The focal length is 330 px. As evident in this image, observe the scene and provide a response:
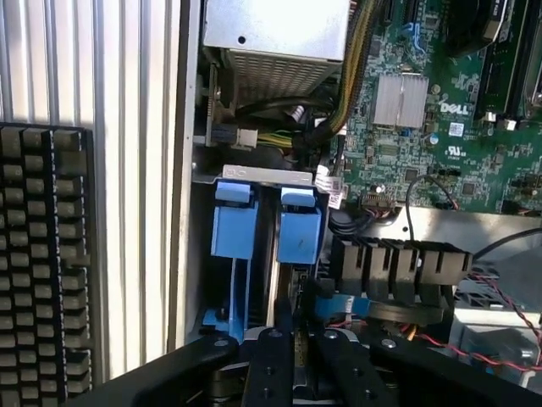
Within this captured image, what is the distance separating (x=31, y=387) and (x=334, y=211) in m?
0.341

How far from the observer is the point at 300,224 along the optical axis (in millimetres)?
171

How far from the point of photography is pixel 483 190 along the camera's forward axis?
318 millimetres

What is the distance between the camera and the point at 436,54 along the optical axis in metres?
0.292

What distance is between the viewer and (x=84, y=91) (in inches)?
11.95

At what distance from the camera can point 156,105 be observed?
1.011 ft

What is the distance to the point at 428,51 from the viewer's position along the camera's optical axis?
0.291 metres

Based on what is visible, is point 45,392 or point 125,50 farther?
point 45,392

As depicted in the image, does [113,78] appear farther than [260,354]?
Yes

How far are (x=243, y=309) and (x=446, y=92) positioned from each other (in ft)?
0.848

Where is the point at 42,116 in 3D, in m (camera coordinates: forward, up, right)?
(0.305, 0.084, -0.211)

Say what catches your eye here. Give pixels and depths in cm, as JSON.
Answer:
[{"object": "keyboard", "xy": [42, 253], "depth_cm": 29.3}, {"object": "disk", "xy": [300, 238], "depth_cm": 17.3}]

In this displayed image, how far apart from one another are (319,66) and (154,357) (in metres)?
0.332

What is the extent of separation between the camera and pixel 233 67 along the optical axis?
0.176 metres

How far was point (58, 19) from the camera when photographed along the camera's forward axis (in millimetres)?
291

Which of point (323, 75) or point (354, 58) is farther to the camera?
point (354, 58)

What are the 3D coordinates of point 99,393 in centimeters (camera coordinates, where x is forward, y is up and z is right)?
(7.5, -4.2, -3.9)

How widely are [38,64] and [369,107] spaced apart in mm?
301
